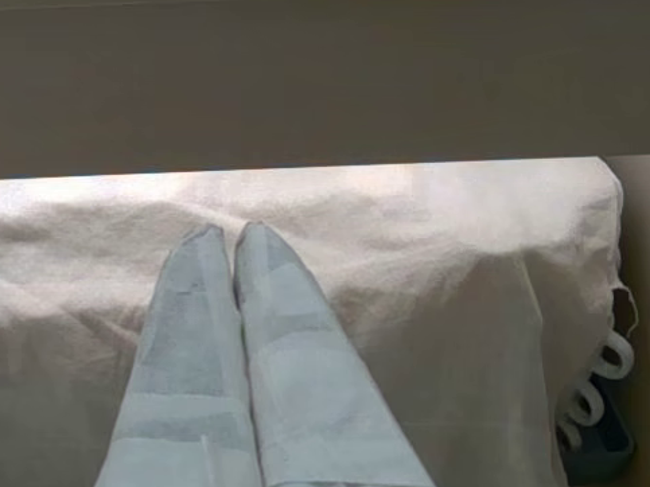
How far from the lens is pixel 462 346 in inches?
26.94

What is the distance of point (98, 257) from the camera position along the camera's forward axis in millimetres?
679

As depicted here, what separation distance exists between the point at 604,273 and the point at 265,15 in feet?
1.400

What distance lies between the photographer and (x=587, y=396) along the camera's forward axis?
2.469 feet

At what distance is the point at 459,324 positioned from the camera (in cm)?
68.0

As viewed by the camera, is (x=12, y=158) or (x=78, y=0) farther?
(x=12, y=158)

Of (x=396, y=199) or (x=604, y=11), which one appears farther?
(x=396, y=199)

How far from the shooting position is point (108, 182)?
0.700 meters

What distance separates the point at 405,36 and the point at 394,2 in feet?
0.058

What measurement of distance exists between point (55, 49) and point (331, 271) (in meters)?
0.347

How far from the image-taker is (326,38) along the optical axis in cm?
39.5

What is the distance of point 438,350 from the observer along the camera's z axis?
68.3cm

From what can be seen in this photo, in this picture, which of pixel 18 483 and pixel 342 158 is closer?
pixel 342 158

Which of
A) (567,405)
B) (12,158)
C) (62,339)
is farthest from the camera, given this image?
(567,405)

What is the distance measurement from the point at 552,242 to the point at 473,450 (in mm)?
168

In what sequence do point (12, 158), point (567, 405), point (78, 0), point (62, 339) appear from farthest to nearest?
point (567, 405), point (62, 339), point (12, 158), point (78, 0)

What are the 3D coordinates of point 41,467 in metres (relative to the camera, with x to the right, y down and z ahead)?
(-0.229, 0.182, 0.677)

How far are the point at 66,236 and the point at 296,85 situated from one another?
1.115 ft

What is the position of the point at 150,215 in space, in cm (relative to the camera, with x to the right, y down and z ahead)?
(-14.0, -2.2, 69.3)

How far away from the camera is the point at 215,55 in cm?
39.1

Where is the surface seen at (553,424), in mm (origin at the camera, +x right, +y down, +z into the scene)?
(177, 145, 735)

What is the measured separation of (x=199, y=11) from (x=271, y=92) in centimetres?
5.2

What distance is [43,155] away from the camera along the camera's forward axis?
0.412m
